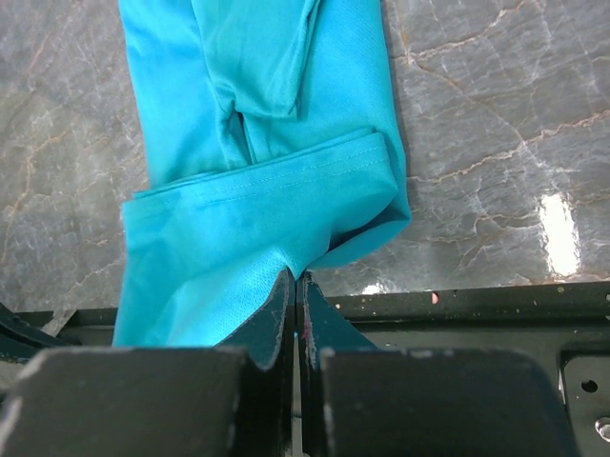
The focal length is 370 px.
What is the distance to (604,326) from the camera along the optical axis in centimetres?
18.2

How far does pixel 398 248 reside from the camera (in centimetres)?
22.6

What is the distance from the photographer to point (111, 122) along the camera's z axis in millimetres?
342

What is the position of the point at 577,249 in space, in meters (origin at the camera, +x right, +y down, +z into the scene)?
(0.138, 0.010, 0.185)

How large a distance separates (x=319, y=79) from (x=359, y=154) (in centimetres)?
5.6

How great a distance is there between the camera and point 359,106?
0.220 meters

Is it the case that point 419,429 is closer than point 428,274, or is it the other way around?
point 419,429

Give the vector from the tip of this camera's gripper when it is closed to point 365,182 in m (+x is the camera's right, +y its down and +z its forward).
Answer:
(0.037, -0.048, 0.064)

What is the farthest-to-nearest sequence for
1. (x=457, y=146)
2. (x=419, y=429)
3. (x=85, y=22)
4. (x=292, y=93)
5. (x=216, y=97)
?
(x=85, y=22) > (x=216, y=97) > (x=292, y=93) > (x=457, y=146) > (x=419, y=429)

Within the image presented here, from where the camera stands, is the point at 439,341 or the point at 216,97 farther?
the point at 216,97

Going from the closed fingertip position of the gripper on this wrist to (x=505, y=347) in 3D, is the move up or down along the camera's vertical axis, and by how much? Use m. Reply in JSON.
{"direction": "down", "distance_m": 0.043}

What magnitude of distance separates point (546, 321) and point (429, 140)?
11.6cm

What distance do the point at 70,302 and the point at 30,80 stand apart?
0.245m

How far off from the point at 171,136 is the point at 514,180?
0.236 meters

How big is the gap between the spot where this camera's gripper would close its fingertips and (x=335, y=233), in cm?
6.2

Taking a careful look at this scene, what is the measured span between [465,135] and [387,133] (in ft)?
0.140

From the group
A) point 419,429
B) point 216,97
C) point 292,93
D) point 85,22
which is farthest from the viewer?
point 85,22

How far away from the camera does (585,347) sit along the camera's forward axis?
0.183m

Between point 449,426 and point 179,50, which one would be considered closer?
point 449,426

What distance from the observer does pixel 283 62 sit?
0.764ft

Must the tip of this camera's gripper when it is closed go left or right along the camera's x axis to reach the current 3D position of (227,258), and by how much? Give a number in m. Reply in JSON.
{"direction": "left", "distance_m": 0.051}

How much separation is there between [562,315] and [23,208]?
514 mm

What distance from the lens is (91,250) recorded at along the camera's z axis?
36.6 cm

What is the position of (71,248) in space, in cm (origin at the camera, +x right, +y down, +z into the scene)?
(-23.9, 1.9, 38.1)

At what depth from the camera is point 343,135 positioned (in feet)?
0.726

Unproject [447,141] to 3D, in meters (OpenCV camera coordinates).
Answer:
(0.082, -0.050, 0.210)

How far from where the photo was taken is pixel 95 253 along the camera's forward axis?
36.3cm
